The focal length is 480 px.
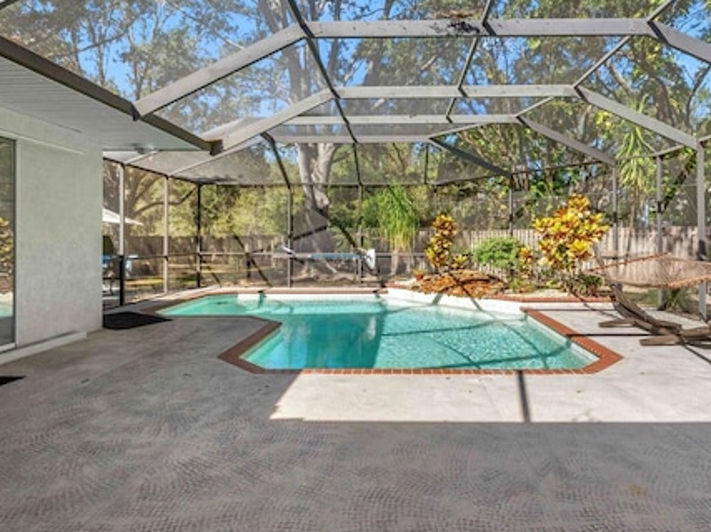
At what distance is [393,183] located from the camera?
1256 centimetres

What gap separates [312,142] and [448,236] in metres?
3.81

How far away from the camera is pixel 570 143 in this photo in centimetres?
895

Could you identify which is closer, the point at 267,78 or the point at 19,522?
the point at 19,522

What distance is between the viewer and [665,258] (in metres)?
6.05

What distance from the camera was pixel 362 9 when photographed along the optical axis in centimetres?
580

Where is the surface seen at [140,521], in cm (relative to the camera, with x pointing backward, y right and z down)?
(-222, -90, 108)

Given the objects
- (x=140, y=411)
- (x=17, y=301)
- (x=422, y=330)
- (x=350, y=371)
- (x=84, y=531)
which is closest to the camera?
(x=84, y=531)

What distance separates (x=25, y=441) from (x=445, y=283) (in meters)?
8.10

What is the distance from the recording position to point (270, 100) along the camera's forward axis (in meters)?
8.47

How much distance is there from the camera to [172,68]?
6.84 metres

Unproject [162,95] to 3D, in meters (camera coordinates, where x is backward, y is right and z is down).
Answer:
(-5.44, -2.11, -1.90)

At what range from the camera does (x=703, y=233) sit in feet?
21.8

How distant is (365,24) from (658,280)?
4.79 metres

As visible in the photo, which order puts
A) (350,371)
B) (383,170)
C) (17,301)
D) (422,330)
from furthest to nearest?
(383,170), (422,330), (17,301), (350,371)

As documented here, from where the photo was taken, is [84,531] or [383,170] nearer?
[84,531]

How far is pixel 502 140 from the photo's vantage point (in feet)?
38.4

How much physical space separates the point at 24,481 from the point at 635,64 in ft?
28.1

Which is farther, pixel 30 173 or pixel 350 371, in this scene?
pixel 30 173

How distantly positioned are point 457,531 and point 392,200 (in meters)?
10.6

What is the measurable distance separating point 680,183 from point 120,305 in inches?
394

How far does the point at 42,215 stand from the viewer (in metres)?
5.75

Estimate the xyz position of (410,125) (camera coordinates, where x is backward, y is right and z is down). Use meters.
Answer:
(-9.78, 1.16, -2.92)
